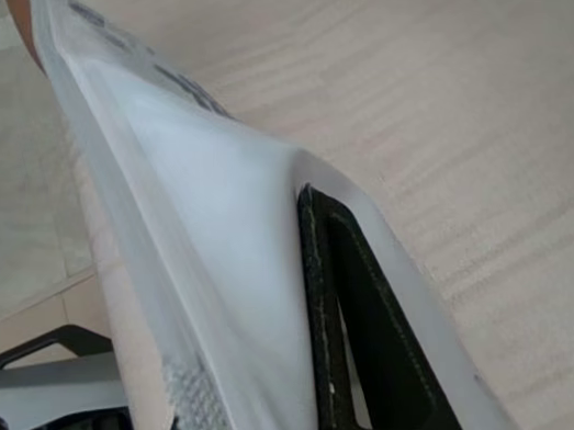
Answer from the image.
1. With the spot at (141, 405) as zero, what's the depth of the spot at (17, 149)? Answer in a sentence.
The gap is 48.6 inches.
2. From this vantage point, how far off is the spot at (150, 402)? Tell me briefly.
10.6 inches.
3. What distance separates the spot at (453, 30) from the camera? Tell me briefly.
Roughly 12.1 inches from the viewpoint.
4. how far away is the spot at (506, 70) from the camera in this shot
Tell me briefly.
Approximately 11.4 inches.
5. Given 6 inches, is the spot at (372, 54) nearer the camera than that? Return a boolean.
false
